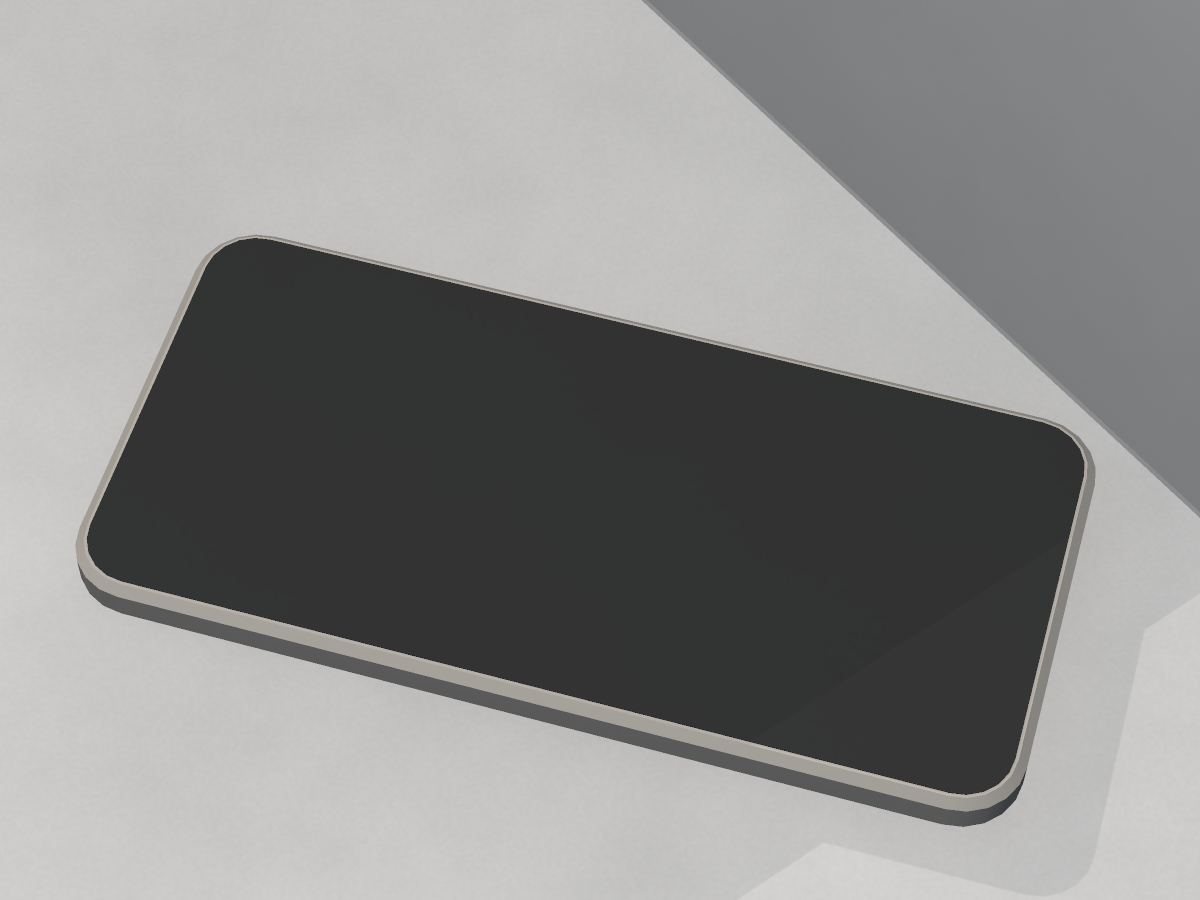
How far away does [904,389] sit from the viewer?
509 mm

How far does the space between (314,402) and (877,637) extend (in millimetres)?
99

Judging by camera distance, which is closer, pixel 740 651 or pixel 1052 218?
pixel 740 651

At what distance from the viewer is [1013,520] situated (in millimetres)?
495

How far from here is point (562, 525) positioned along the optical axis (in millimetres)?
494

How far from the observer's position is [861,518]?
0.49m

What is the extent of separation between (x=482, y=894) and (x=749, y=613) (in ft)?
0.20

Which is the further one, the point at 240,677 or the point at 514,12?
the point at 514,12

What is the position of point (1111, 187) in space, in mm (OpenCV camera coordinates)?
(157, -81, 964)

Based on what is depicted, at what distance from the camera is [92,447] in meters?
0.51

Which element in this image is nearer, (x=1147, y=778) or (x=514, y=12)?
(x=1147, y=778)

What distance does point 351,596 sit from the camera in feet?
1.60

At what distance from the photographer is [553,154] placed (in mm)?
546

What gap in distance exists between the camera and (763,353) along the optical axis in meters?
0.51

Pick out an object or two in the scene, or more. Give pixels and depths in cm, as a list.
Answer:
- phone [598,526]: 49.4 cm

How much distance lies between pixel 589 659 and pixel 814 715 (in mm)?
35

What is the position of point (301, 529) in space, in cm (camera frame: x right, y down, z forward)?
(-4.7, 1.2, 49.3)

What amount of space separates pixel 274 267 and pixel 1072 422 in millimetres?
134
